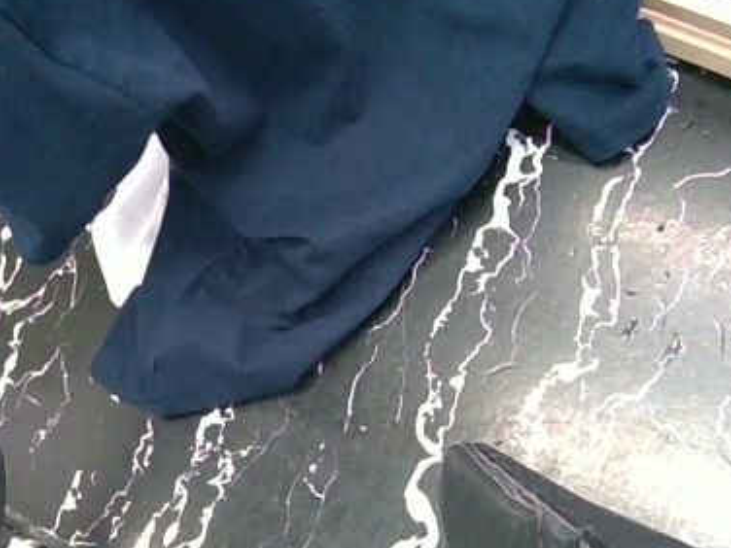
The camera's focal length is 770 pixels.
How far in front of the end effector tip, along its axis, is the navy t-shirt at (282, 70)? 28 centimetres
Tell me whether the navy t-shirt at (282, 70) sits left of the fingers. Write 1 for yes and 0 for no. 0
